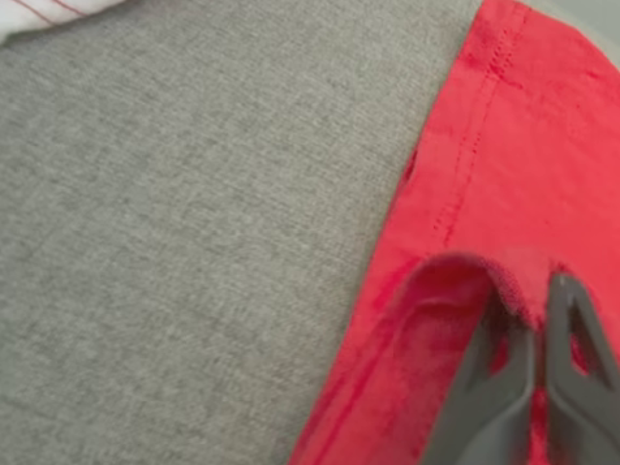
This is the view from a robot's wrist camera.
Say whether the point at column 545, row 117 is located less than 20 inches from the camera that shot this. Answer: Yes
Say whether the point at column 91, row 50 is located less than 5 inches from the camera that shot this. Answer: No
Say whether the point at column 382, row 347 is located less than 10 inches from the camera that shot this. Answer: Yes
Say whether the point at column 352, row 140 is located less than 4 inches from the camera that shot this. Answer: No
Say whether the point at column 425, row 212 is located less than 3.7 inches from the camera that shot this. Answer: No
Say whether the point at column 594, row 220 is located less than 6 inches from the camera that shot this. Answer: No
